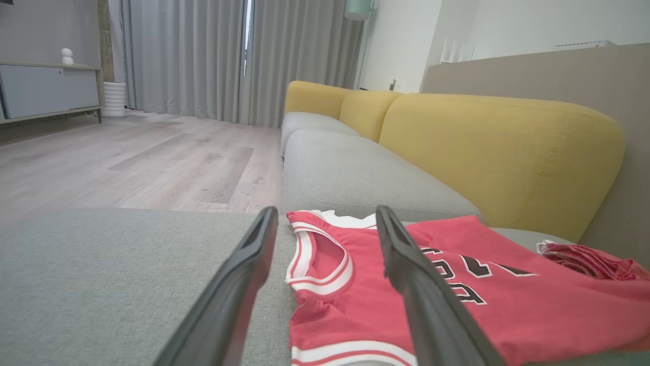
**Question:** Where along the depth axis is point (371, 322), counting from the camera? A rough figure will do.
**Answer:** I'd estimate 22 centimeters.

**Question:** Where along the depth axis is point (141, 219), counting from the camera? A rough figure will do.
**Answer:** I'd estimate 36 centimeters.

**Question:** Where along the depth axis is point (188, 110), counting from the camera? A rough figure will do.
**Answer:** I'd estimate 326 centimeters.

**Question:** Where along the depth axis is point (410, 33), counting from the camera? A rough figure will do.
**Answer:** I'd estimate 199 centimeters.

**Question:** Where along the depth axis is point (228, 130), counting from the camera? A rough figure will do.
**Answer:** I'd estimate 285 centimeters.

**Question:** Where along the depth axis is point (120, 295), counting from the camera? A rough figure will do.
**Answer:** I'd estimate 22 centimeters.

